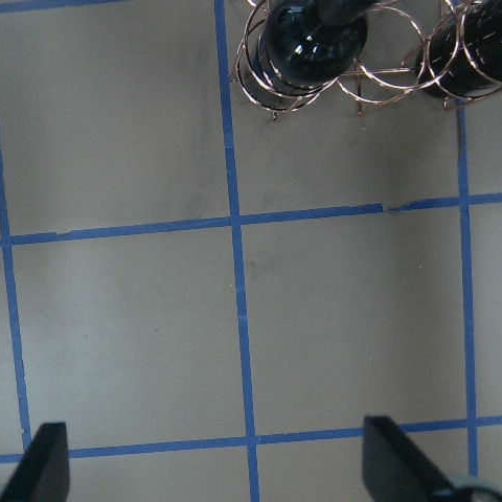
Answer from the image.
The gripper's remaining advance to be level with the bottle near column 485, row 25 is 223 mm.
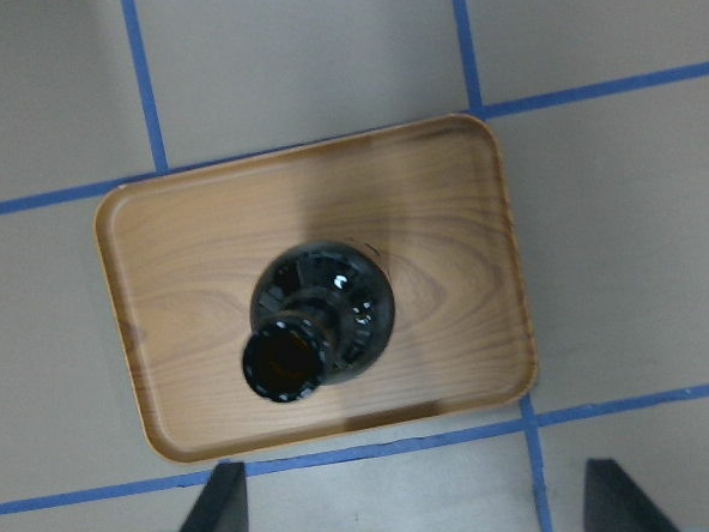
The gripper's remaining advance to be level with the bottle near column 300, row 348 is 39 mm.
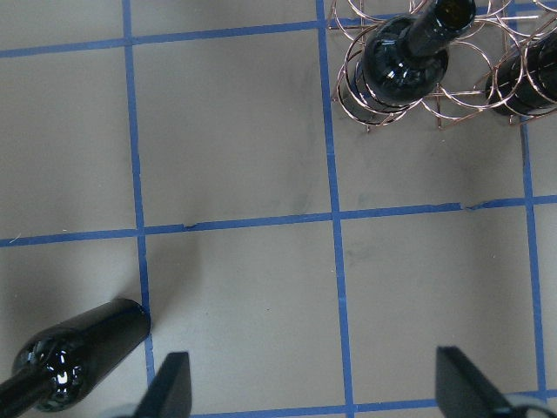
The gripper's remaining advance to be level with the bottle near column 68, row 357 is 178 mm.
